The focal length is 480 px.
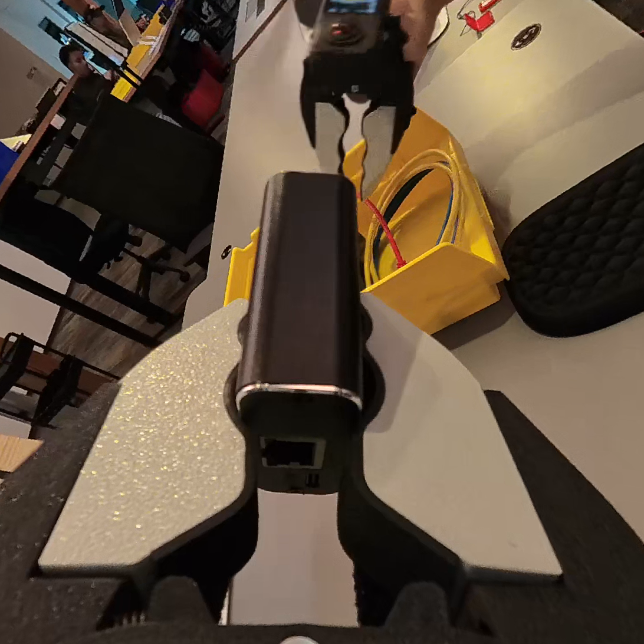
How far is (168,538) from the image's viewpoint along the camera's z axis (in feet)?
0.21

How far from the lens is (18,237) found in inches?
92.57

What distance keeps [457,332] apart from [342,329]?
367 mm

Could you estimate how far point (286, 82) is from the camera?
124.8 cm

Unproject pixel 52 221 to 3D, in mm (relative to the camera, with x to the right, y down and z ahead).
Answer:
(-1637, -604, 2833)

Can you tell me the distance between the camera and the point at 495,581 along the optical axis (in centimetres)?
6.2

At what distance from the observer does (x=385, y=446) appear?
0.08 metres

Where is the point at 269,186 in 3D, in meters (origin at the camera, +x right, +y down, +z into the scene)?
(-0.013, -0.032, 0.113)

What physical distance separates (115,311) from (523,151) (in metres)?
3.92

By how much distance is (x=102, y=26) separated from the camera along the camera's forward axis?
16.236 feet

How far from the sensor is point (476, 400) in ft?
0.30

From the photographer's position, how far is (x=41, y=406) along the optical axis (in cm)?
255.0

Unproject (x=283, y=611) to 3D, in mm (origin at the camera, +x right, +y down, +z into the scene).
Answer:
(-35, 261, 418)

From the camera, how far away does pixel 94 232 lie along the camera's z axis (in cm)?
303.5

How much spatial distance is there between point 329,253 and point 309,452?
40 mm
